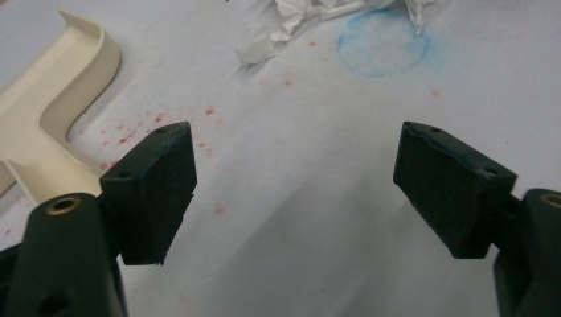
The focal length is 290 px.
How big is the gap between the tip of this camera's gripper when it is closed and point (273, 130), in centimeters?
3.8

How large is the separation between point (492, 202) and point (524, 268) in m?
0.02

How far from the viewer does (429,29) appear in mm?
146

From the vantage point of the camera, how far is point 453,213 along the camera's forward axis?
0.08 m

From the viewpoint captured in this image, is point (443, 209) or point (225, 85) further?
point (225, 85)

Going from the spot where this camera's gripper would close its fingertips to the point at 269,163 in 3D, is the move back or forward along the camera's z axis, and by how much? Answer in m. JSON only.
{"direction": "forward", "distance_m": 0.028}

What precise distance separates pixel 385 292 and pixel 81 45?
0.27 metres

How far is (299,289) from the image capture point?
0.11m

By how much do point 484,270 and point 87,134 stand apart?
213mm

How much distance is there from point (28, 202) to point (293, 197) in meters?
0.15

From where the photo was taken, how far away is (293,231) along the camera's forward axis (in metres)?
0.12

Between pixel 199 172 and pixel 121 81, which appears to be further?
pixel 121 81

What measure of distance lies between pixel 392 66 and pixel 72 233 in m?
0.14

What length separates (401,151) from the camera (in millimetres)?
96

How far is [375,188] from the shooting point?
4.64 inches

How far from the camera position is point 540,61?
0.12 m

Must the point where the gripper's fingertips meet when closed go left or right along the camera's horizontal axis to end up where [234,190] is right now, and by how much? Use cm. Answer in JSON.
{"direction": "left", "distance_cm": 2.6}

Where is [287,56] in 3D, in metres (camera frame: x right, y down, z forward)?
(0.004, -0.059, 0.163)

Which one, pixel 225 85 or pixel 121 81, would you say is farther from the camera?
pixel 121 81

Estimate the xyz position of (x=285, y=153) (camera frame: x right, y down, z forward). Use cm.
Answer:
(0.2, -0.2, 13.6)

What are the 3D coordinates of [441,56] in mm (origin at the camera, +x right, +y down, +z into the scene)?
(77, -50, 137)

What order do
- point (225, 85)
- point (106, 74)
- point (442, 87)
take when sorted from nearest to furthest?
1. point (442, 87)
2. point (225, 85)
3. point (106, 74)

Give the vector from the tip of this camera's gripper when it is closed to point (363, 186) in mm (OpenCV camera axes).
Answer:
(30, 16, 12)

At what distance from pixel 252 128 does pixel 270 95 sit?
2.2 centimetres

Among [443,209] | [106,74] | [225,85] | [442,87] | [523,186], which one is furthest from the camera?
[106,74]

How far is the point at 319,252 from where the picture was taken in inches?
4.42

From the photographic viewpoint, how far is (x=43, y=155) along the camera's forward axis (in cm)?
17.5
